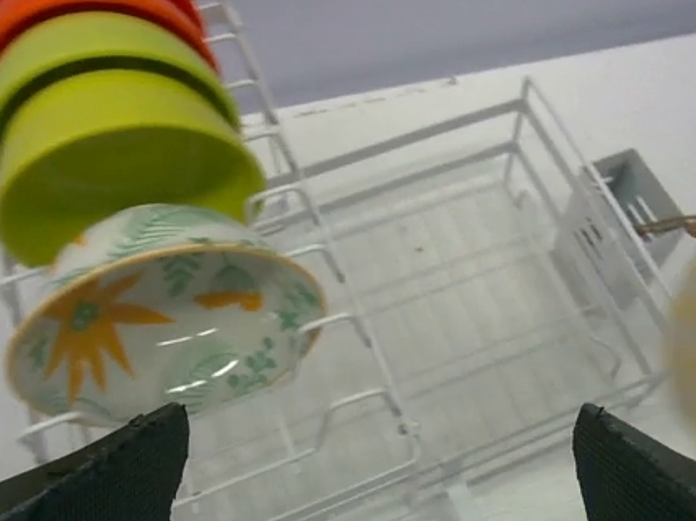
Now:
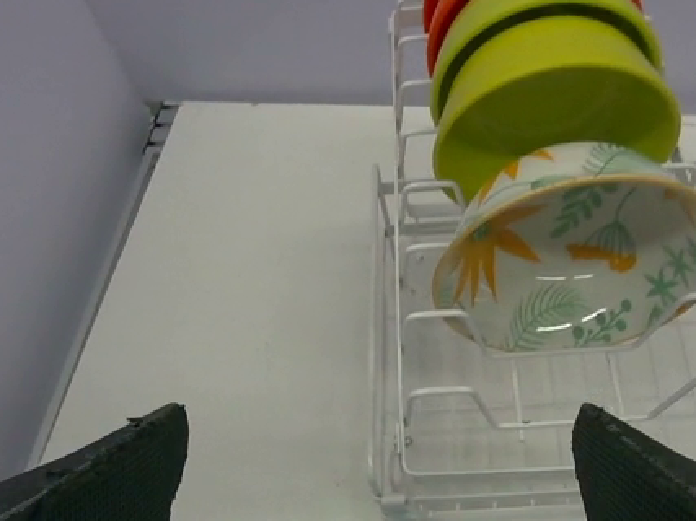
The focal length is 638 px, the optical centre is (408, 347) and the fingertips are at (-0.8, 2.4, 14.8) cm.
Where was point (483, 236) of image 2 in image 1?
[91, 319]
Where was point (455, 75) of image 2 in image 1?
[3, 133]
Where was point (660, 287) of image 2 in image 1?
[288, 319]
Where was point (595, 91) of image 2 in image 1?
[174, 144]
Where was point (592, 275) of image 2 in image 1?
[217, 328]
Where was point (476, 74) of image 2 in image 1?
[26, 133]
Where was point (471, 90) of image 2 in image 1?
[23, 151]
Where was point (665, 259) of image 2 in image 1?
[281, 292]
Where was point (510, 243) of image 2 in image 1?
[131, 314]
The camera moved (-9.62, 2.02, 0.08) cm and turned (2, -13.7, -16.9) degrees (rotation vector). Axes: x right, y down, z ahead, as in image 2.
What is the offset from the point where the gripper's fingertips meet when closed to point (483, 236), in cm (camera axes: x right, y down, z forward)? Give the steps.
Same point in image 1: (91, 319)
Lens distortion: small
With the camera's turn undone = (91, 319) rotated by (-2, 13.7, 16.9) degrees = (279, 280)
Shift in x = 279 - 483 = -204 px
Pixels from centre = 279 - 408 = -129 px
Depth = (focal length * move right - pixels from centre * move ahead) / shift = (638 * (-9.62) - (-129) * 0.08) / (-204) = (-6137.56 - (-10.32)) / (-204) = -6127.24 / (-204) = 30.0 cm
Right of the camera = (x - centre x) * depth / focal length = (483 - 408) * 30.0 / 638 = 3.5 cm
Down from the camera = (y - centre y) * depth / focal length = (236 - 347) * 30.0 / 638 = -5.2 cm
Offset = (right, down, depth) - fingertips = (3.5, -5.2, 30.0) - (-0.8, 2.4, 14.8) = (4.3, -7.6, 15.2) cm
Between the fingers? no
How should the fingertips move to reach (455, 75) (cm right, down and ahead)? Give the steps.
Same point in image 1: (3, 133)
Lens distortion: small
With the camera's turn undone = (3, 133) rotated by (-2, 13.7, 16.9) degrees = (258, 101)
Shift in x = 258 - 455 = -197 px
Pixels from centre = 258 - 408 = -150 px
Depth = (focal length * move right - pixels from centre * move ahead) / shift = (638 * (-9.62) - (-150) * 0.08) / (-197) = (-6137.56 - (-12)) / (-197) = -6125.56 / (-197) = 31.1 cm
Right of the camera = (x - centre x) * depth / focal length = (455 - 408) * 31.1 / 638 = 2.3 cm
Down from the camera = (y - centre y) * depth / focal length = (75 - 347) * 31.1 / 638 = -13.3 cm
Offset = (right, down, depth) - fingertips = (2.3, -13.3, 31.1) - (-0.8, 2.4, 14.8) = (3.1, -15.7, 16.3) cm
Between the fingers? no
